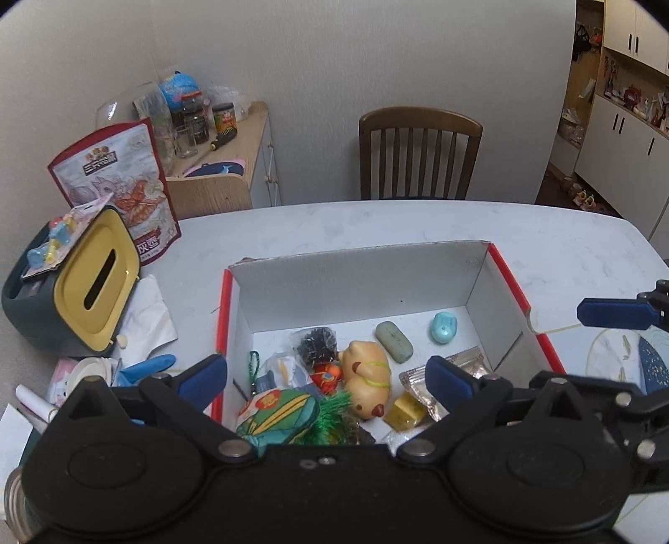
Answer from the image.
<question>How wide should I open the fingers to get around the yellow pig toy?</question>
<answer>4.5cm</answer>
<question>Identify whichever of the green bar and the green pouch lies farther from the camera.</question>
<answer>the green bar</answer>
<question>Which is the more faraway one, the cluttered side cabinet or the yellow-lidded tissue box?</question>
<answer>the cluttered side cabinet</answer>
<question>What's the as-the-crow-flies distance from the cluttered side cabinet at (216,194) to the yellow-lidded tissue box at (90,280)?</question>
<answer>29.0cm</answer>
